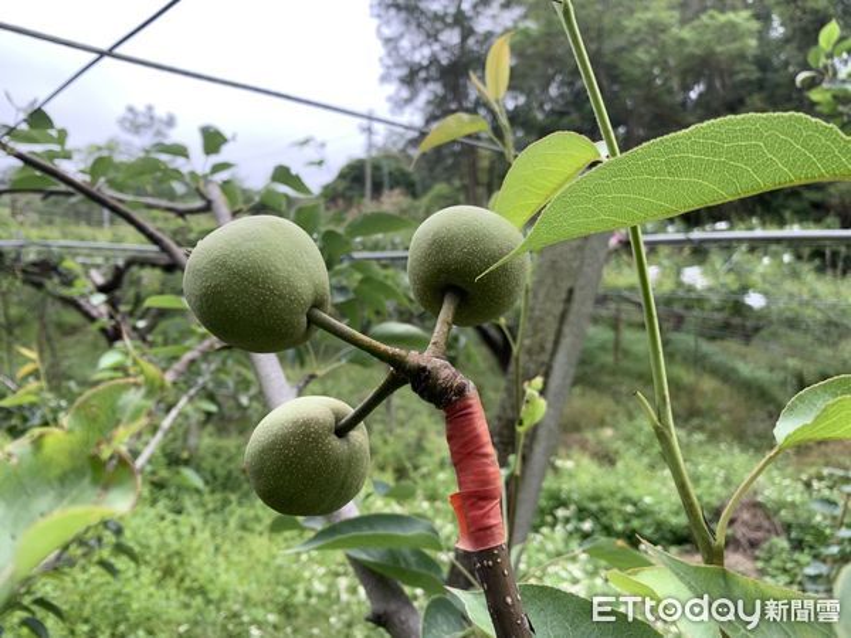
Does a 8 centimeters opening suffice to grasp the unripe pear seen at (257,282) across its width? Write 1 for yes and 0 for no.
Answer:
1
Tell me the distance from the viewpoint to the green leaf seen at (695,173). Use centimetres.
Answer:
23.1
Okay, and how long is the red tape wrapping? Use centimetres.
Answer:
4.0
